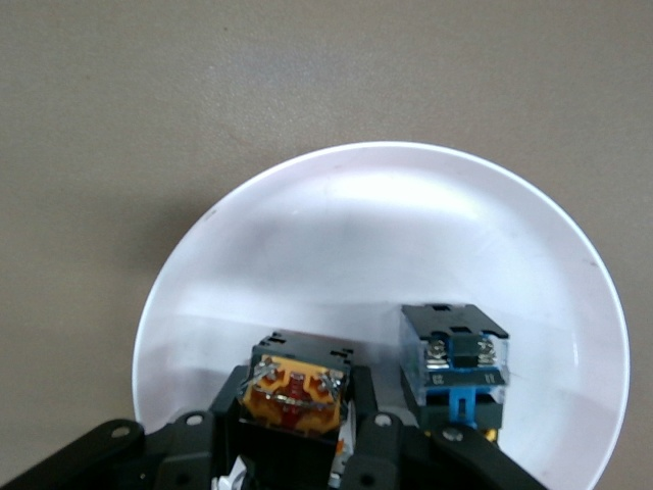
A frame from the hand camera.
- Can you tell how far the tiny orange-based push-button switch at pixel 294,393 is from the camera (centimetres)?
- It's 12.7 centimetres away.
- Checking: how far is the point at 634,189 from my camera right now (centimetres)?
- Close to 15.6 centimetres.
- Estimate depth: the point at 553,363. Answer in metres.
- The point at 553,363 sits about 0.161 metres away.
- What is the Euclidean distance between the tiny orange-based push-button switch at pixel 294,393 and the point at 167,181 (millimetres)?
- Around 92 millimetres, point to point.
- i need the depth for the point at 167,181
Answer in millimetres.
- Around 151 millimetres.
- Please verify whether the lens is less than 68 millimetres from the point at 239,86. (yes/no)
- no
